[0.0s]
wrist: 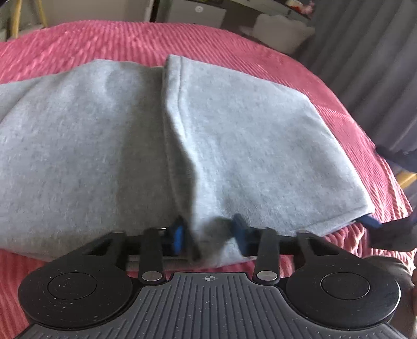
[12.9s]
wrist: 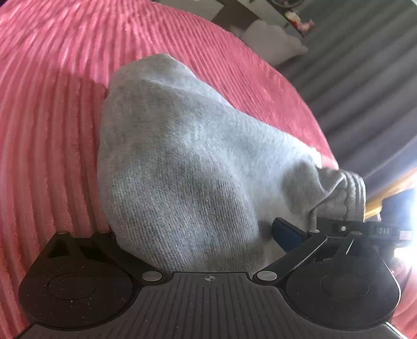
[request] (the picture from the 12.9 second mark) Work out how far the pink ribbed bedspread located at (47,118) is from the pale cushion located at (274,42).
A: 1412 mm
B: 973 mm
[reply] A: 1412 mm
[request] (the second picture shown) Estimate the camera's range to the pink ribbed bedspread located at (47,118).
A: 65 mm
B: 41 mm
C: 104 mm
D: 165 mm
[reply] C: 104 mm
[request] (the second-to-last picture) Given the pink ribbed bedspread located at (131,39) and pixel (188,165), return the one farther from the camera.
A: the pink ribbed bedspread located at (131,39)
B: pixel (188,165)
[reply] A: the pink ribbed bedspread located at (131,39)
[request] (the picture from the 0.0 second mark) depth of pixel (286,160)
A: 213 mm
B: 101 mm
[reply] A: 213 mm
